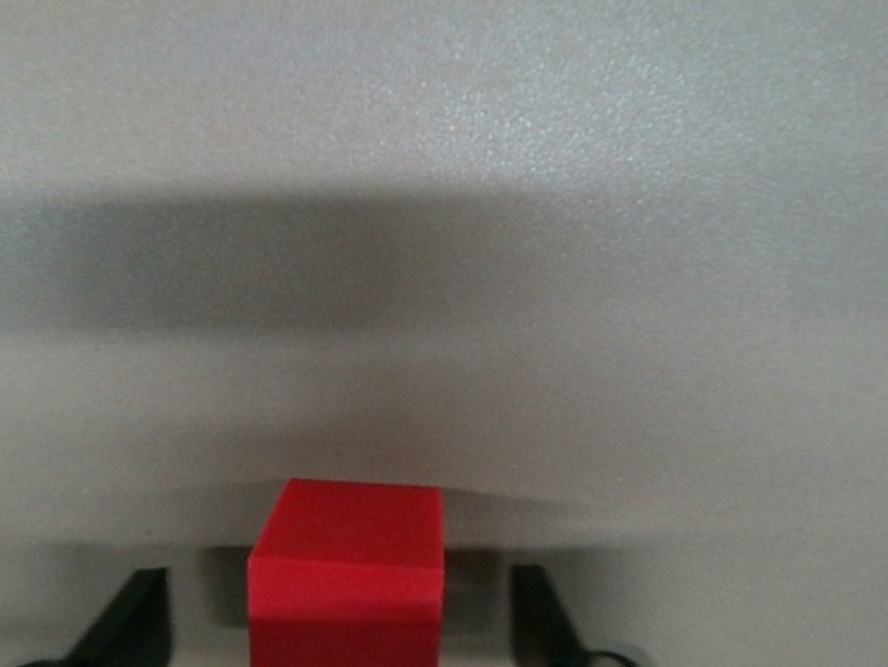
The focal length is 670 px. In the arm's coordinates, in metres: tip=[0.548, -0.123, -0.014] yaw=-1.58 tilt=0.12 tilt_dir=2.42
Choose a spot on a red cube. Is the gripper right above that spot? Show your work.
Red cube: pixel (344, 628)
Spot straight below the gripper: (340, 586)
Error right in the picture ≈ 0.006 m
Error up in the picture ≈ 0.017 m, after correcting for the viewing angle (in raw pixels, the point is below the landing spot)
Picture right, in the arm's axes = (cos(yaw), sin(yaw)) = (cos(-1.58), sin(-1.58)) = (-0.009, -1.000)
Picture up, in the arm's axes = (-sin(yaw), cos(yaw)) = (1.000, -0.009)
Move = error right × picture right + error up × picture up = 0.006 × (-0.009, -1.000) + 0.017 × (1.000, -0.009) = (0.017, -0.006) m
Goal = tip + move = (0.548, -0.123) + (0.017, -0.006) = (0.565, -0.129) m
Length of the move = √(0.017² + (-0.006)²) = 0.018 m
Lined up (within 0.02 m)? 0.018 < 0.02, so yes
